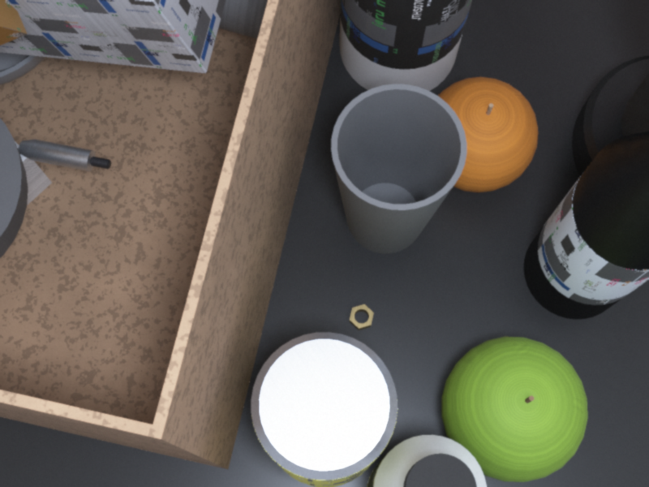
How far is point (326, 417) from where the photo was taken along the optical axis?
0.411m

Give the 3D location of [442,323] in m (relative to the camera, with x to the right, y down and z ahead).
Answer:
(0.070, 0.047, 0.547)

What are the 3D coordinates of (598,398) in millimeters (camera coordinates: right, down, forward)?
(158, 90, 534)

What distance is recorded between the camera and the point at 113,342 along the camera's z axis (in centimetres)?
54.1

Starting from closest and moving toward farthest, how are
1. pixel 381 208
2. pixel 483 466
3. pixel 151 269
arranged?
1. pixel 381 208
2. pixel 483 466
3. pixel 151 269

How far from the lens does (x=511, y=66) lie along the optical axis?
0.594m

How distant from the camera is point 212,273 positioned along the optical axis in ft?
1.125

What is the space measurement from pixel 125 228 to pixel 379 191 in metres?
0.156

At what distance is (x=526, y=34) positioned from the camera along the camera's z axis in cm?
60.0

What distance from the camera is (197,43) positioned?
0.454 m

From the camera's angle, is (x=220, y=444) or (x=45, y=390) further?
(x=45, y=390)

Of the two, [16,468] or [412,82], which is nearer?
[16,468]

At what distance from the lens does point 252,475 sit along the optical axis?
523mm

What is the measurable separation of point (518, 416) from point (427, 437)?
0.058 m

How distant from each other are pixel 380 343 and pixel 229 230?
208 mm

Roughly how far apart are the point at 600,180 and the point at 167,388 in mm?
216

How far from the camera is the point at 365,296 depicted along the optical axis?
0.551 meters
